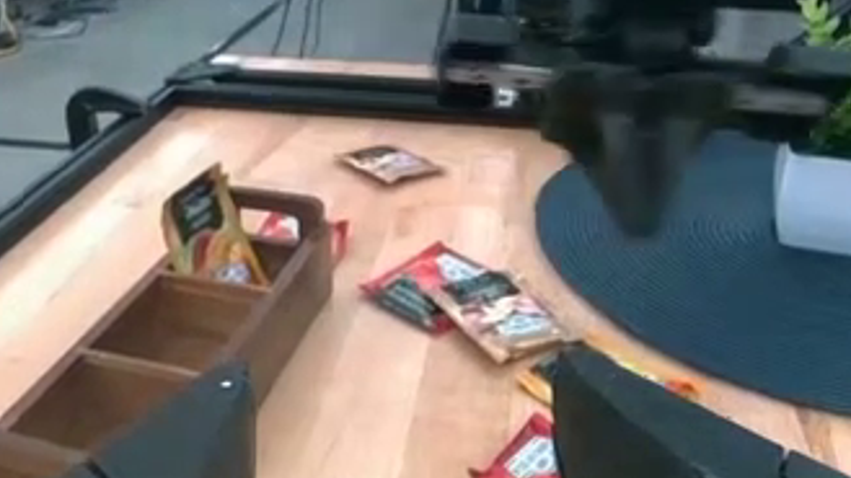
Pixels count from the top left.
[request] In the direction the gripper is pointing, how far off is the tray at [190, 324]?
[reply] about 12.6 in
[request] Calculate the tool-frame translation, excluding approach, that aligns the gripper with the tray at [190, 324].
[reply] left by 3.3 in, down by 5.9 in
